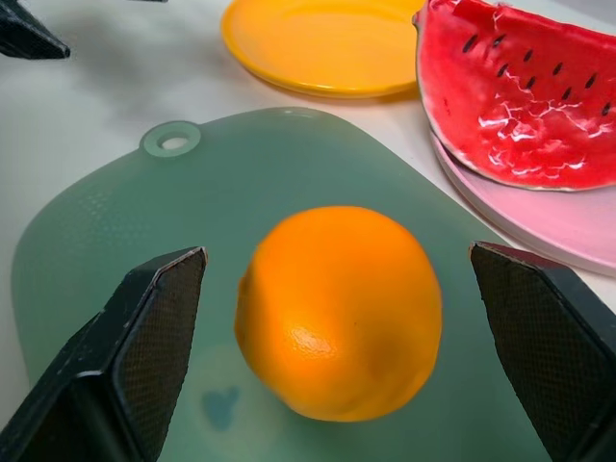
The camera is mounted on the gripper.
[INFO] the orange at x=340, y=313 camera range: 100 millimetres
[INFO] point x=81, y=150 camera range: 237 millimetres
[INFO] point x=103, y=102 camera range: 268 millimetres
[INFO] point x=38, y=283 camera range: 177 millimetres
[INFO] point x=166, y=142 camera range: 239 millimetres
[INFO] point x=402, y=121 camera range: 258 millimetres
